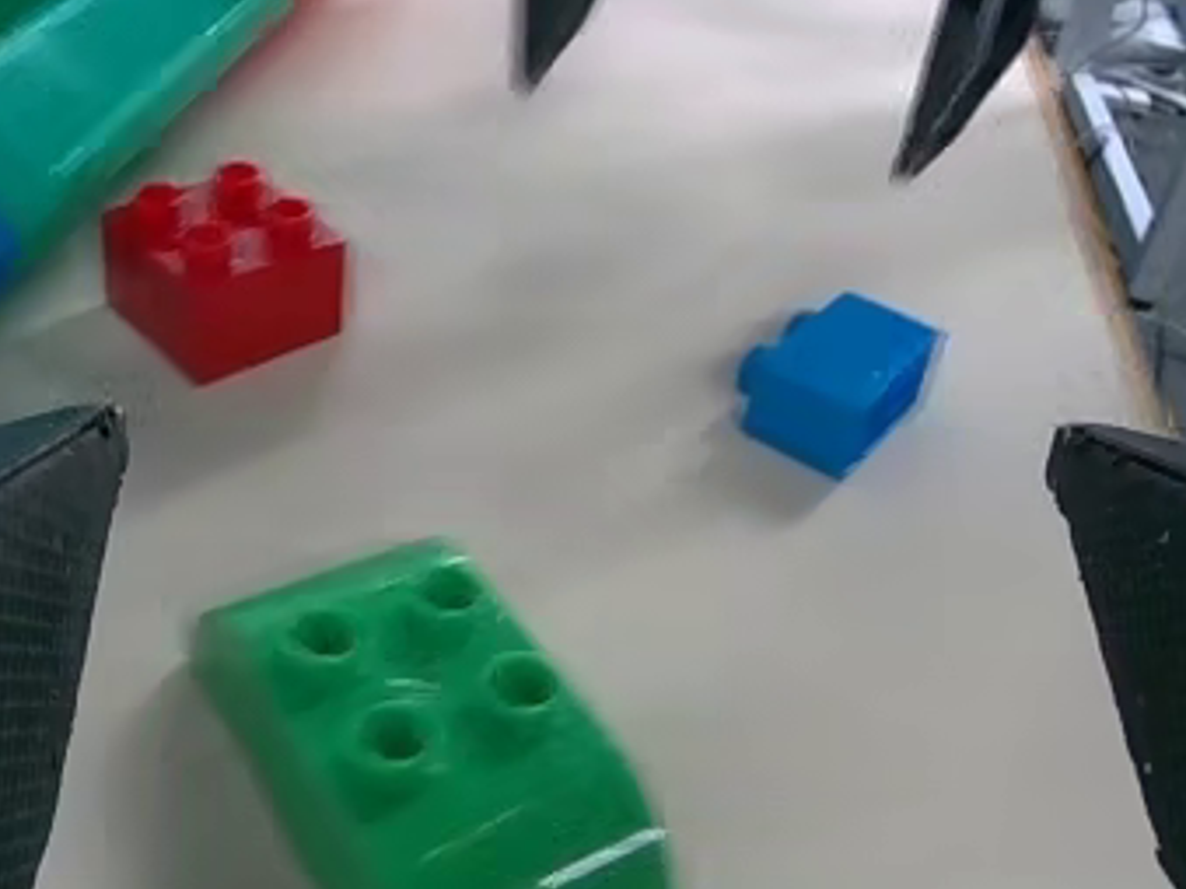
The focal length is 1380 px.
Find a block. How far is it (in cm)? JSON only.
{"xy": [484, 841], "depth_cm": 13.7}
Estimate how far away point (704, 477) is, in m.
0.216
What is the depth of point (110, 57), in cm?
23.9
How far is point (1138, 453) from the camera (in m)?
0.093
